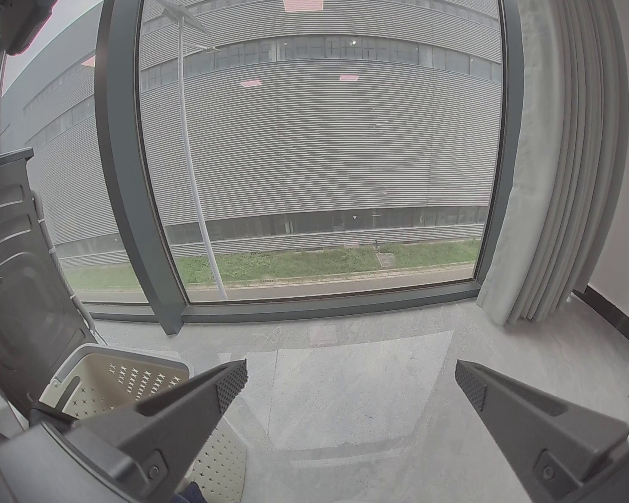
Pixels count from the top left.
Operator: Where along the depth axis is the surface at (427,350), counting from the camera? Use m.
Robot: In this image, the depth of the surface at (427,350) is roughly 0.710 metres.
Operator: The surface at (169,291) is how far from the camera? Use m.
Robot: The picture puts the surface at (169,291) at a depth of 0.886 metres.
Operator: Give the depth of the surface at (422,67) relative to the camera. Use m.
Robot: Relative to the camera, the surface at (422,67) sits at a depth of 0.598 metres.
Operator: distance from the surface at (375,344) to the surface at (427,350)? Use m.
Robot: The direct distance between the surface at (375,344) and the surface at (427,350) works out to 0.191 metres.
